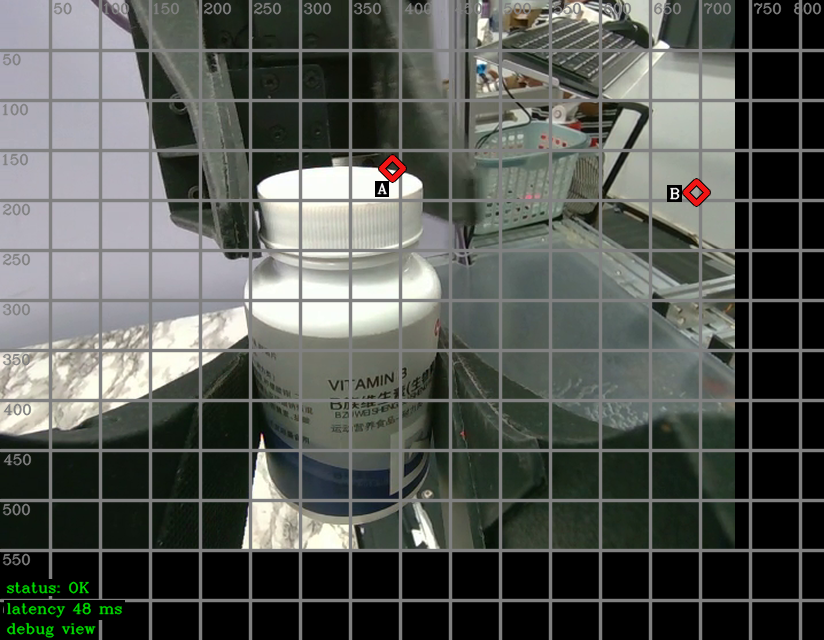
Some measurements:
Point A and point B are 111.5 in apart.
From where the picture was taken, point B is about 92.7 in away.
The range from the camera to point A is 5.6 in.
